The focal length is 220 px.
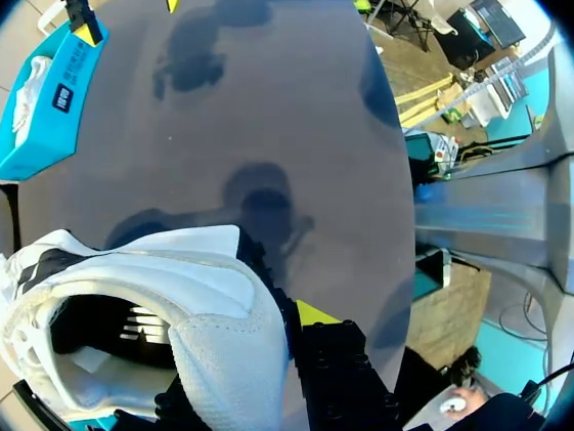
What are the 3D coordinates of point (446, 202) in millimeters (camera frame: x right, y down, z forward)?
(503, -44, 546)

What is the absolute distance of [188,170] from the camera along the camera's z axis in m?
0.30

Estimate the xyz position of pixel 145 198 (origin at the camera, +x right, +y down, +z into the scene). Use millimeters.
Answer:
(-222, -28, 289)

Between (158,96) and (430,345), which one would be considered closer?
(158,96)

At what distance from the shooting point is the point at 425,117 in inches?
47.33

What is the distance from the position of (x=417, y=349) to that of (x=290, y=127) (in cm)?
179.4

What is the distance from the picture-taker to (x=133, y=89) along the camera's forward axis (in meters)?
0.28

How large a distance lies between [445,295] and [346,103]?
1.63m

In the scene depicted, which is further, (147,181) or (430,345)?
(430,345)

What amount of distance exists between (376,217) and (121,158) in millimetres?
443

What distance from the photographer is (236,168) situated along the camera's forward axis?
30.7cm

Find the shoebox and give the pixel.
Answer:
[49,102]

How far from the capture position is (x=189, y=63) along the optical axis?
293mm

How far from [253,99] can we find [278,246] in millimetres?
233

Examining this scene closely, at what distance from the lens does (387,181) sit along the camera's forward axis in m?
0.33

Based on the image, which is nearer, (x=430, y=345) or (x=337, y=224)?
(x=337, y=224)

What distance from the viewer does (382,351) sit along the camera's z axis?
34.0 centimetres

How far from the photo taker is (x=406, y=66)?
1198 millimetres
